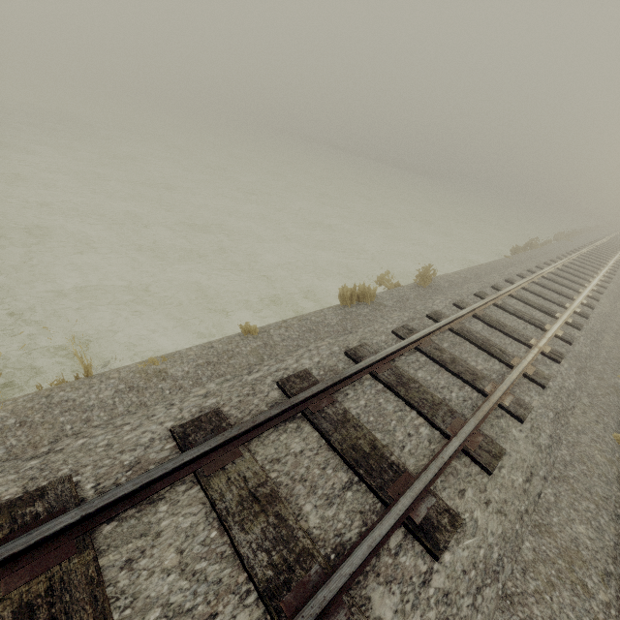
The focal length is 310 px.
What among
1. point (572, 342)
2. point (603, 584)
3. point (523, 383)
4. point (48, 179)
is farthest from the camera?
point (48, 179)

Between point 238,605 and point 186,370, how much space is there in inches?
105

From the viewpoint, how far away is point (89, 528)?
2.41 metres

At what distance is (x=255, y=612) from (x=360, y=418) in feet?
7.29

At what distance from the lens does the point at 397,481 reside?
334 cm

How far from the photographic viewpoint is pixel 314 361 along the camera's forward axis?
4.80m

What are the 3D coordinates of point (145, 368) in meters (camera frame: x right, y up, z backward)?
(-2.21, -0.79, -4.18)

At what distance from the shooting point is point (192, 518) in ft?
8.79

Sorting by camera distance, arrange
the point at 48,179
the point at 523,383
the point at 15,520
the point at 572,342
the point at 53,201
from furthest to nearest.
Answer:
1. the point at 48,179
2. the point at 53,201
3. the point at 572,342
4. the point at 523,383
5. the point at 15,520

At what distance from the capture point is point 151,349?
603 cm

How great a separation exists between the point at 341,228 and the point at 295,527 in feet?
49.9

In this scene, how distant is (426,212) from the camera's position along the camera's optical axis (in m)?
26.5

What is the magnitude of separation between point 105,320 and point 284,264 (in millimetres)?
5801

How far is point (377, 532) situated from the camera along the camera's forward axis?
271cm

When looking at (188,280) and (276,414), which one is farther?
(188,280)

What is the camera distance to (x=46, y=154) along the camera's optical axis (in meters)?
14.4

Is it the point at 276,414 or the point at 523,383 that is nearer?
the point at 276,414

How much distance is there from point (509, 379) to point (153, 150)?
78.4ft

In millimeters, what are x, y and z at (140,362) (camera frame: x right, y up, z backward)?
(-2373, -741, -4352)

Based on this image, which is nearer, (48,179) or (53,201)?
(53,201)

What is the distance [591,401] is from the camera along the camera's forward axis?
591cm
